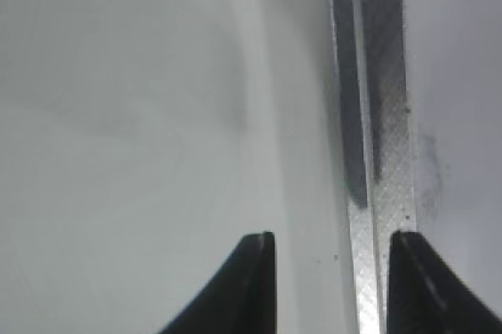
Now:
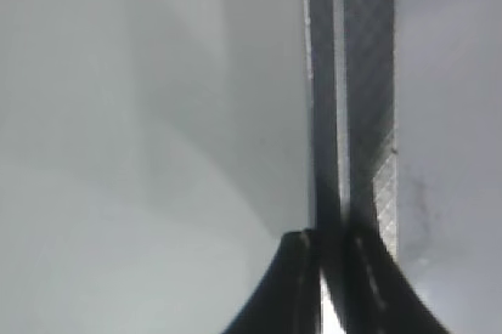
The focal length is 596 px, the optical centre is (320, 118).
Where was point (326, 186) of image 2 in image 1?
[351, 141]
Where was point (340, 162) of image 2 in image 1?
[363, 120]
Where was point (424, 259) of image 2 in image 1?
[439, 203]
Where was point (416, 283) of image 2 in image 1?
[430, 226]
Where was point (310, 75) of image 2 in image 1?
[336, 48]
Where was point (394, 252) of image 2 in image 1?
[410, 198]
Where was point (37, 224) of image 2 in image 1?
[114, 182]
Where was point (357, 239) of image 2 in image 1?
on the gripper
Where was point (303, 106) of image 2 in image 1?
[331, 74]
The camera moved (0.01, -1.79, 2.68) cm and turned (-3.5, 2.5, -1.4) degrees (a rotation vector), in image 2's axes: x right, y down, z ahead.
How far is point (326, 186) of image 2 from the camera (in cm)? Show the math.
Same point in image 1: (351, 141)
Lens distortion: small
With the camera's turn undone = (351, 141) rotated by (3.5, -2.5, 1.4) degrees = (325, 105)
Disparity in y = 105 − 186 = -81 px
Pixels from centre = 105 − 118 = -13 px
Depth = (focal length × move down − pixels from centre × move ahead) / disparity = (596 × (-1.79) − (-13) × 2.68) / (-81) = (-1066.84 − (-34.84)) / (-81) = -1032 / (-81) = 12.7 cm
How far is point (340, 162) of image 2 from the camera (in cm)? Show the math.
Same point in image 1: (363, 120)
Lens distortion: small
With the camera's turn undone = (363, 120) rotated by (3.5, -2.5, 1.4) degrees = (337, 84)
Disparity in y = 84 − 162 = -78 px
Pixels from centre = 84 − 118 = -34 px
Depth = (focal length × move down − pixels from centre × move ahead) / disparity = (596 × (-1.79) − (-34) × 2.68) / (-78) = (-1066.84 − (-91.12)) / (-78) = -975.72 / (-78) = 12.5 cm
